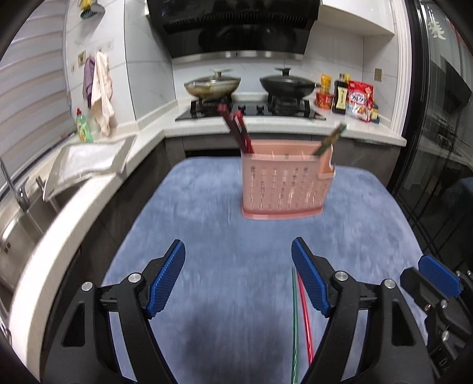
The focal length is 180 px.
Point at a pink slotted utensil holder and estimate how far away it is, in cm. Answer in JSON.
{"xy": [286, 183], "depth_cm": 32.2}
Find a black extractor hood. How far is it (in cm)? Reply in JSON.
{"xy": [212, 37], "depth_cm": 81.3}
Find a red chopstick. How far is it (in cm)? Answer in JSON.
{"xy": [307, 327], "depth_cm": 19.5}
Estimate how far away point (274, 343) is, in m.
0.183
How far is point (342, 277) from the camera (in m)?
0.069
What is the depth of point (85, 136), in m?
0.694
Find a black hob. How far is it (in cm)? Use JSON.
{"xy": [286, 107], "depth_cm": 91.3}
